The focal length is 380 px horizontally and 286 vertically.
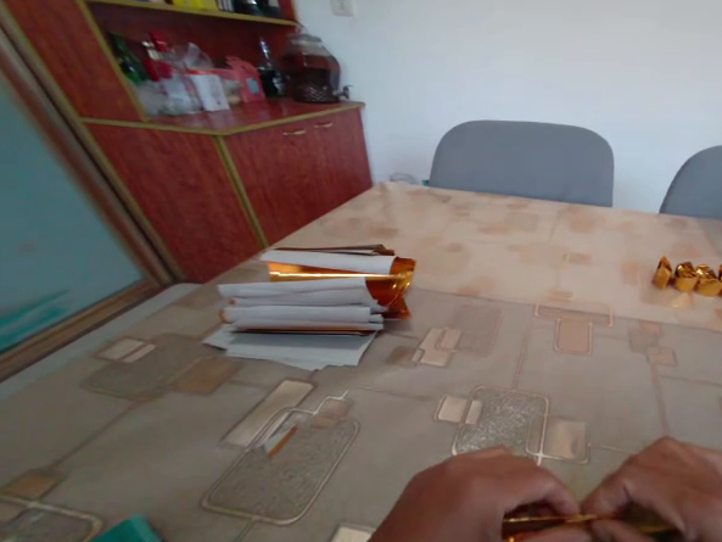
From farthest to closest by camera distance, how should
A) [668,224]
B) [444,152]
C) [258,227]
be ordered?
[258,227] > [444,152] > [668,224]

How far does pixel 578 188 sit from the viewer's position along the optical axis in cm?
71.8

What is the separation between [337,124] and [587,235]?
4.522 ft

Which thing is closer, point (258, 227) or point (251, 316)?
point (251, 316)

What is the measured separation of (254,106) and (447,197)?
4.234ft

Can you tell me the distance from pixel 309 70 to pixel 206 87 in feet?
1.296

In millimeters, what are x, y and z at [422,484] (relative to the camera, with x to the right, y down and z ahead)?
(35, 157, 226)

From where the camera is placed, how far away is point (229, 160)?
51.16 inches

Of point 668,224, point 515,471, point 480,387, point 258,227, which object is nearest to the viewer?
point 515,471

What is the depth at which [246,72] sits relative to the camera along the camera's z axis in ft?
5.378

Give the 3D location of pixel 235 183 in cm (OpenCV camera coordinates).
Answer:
(-34.5, -35.3, 135.8)

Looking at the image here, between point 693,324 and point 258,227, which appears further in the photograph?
point 258,227

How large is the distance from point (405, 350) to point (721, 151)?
2.481 ft

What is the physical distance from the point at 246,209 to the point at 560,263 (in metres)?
1.143

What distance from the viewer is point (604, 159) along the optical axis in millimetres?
698

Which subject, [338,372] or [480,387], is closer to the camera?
[480,387]

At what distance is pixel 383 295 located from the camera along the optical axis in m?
0.443

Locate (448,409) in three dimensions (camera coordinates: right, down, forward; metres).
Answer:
(0.070, 0.150, 0.319)

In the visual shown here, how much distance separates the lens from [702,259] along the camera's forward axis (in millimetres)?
440

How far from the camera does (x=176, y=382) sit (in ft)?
1.329

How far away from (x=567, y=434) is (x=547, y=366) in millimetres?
80

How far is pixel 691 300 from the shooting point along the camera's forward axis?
0.373 meters

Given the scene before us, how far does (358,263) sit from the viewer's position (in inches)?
16.69
